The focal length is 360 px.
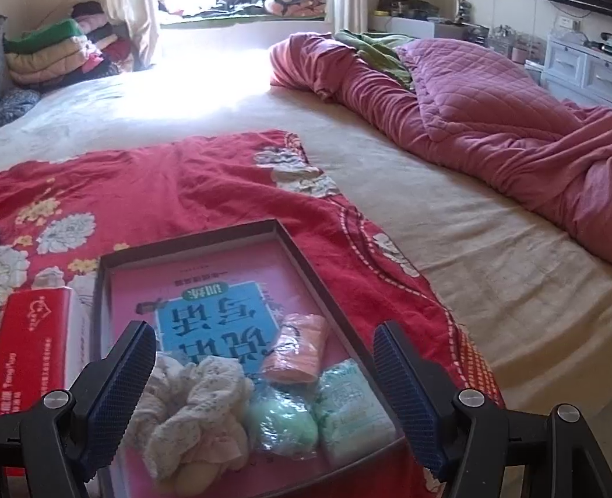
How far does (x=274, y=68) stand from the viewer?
1.10 metres

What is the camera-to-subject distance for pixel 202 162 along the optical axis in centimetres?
62.4

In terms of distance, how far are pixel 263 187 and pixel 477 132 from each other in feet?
1.44

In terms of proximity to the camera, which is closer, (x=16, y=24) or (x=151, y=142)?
(x=151, y=142)

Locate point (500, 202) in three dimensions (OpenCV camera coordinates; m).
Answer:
(0.341, -0.076, 0.560)

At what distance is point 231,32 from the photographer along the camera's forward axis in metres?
2.53

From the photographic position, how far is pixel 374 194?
0.57 metres

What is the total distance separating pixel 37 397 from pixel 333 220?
15.27 inches

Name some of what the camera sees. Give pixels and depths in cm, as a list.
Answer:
- pale green packet (353, 404): 24.9 cm
- red tissue pack (26, 365): 19.1 cm
- pink quilt (507, 128): 62.5 cm
- floral scrunchie (190, 400): 20.5 cm
- shallow dark box lid (181, 240): 41.0 cm

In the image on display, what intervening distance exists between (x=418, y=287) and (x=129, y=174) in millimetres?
540

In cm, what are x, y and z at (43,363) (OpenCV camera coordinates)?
(-18.4, 8.5, 19.7)

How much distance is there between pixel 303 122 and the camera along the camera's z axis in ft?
2.80

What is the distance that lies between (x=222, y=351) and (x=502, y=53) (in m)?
2.57

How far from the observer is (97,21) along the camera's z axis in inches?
70.64

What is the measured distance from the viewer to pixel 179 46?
2417mm

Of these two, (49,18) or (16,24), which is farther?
(49,18)

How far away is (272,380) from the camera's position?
0.26 meters

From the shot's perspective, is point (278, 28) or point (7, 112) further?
point (278, 28)
